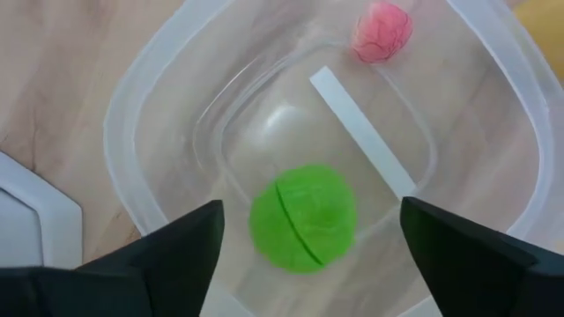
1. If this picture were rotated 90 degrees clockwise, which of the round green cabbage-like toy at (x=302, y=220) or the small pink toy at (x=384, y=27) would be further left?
The round green cabbage-like toy.
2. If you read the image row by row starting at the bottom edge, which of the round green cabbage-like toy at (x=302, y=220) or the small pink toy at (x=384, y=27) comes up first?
The round green cabbage-like toy.
